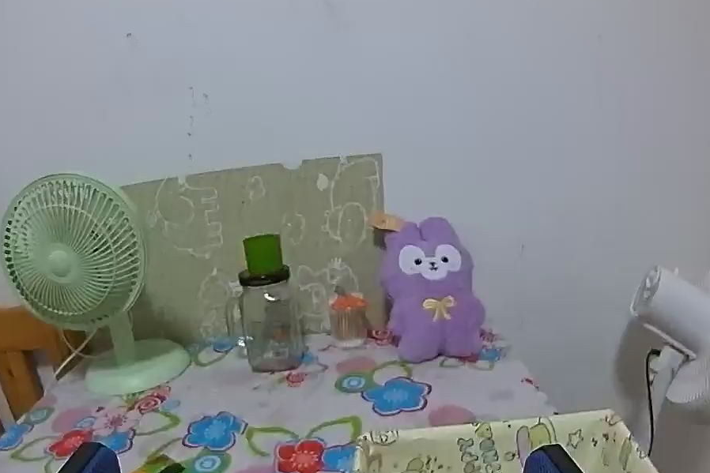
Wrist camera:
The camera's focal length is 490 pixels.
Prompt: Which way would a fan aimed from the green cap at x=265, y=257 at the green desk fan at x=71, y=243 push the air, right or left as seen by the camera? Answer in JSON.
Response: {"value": "left"}

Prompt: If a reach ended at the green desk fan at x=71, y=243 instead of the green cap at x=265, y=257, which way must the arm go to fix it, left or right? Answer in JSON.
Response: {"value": "right"}

